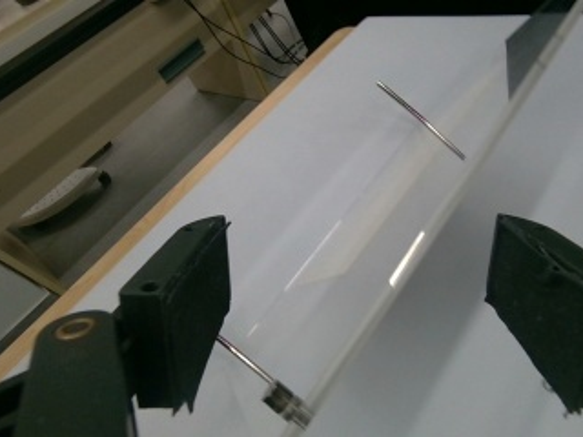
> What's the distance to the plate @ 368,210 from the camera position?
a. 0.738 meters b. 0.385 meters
b
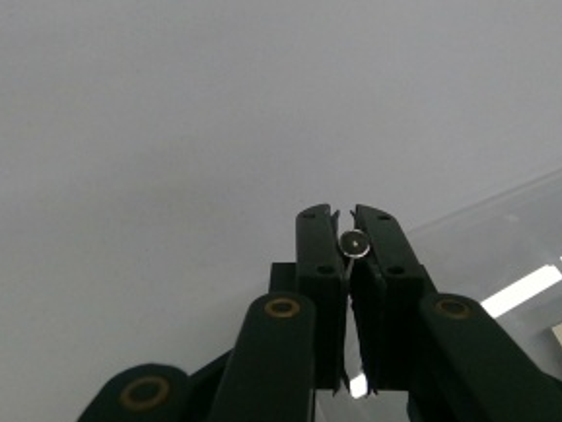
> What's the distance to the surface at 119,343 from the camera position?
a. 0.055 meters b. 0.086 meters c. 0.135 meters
c
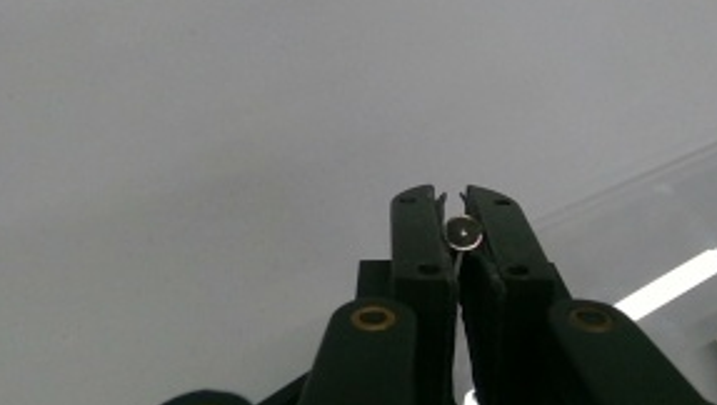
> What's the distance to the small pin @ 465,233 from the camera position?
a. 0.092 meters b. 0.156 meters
a
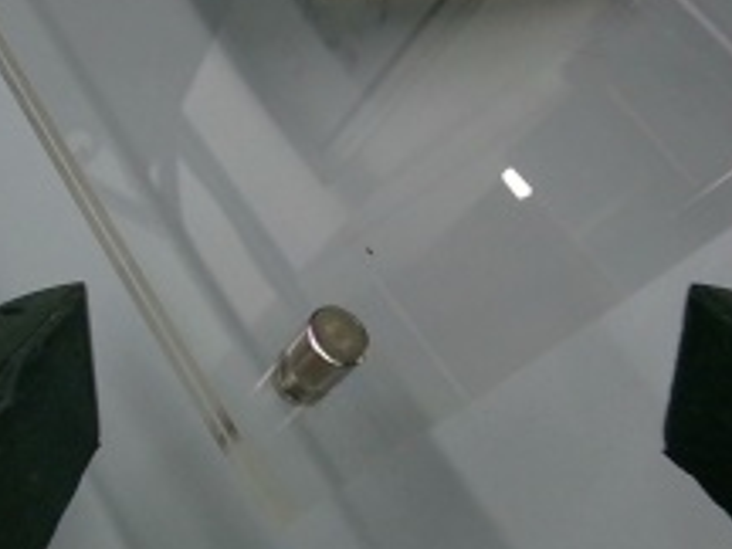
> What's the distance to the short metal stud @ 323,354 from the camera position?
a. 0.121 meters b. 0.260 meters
a
